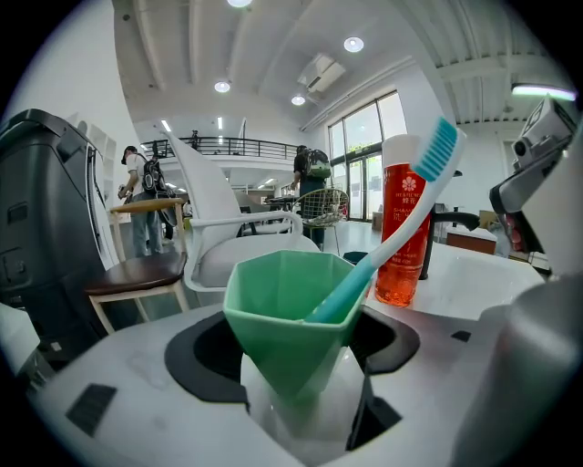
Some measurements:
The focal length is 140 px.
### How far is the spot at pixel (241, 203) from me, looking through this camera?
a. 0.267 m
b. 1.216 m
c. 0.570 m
b. 1.216 m

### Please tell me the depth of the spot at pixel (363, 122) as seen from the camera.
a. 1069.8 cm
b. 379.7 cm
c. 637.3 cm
b. 379.7 cm

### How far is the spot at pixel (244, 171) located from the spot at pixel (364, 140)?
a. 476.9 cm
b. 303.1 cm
a. 476.9 cm

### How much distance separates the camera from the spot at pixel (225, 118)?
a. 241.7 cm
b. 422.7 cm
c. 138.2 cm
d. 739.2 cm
b. 422.7 cm

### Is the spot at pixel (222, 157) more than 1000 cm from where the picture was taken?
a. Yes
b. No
b. No

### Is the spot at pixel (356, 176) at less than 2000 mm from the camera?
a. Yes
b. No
b. No

